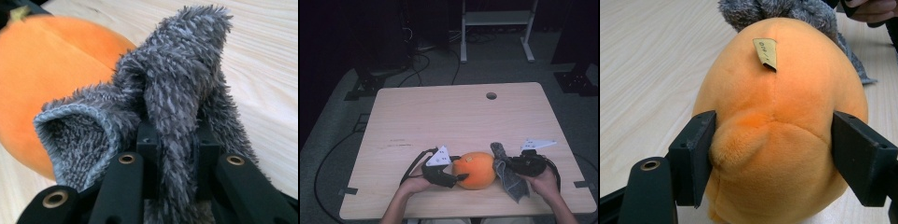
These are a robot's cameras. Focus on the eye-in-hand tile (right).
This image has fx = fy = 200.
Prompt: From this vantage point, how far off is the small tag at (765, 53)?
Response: 8.3 centimetres

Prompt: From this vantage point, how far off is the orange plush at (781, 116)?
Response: 7.6 centimetres

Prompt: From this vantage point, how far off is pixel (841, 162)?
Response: 8.1 centimetres

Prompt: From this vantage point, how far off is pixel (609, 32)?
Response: 33.5 centimetres

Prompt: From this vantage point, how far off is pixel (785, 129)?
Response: 7.7 centimetres

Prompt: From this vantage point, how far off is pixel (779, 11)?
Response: 16.5 centimetres

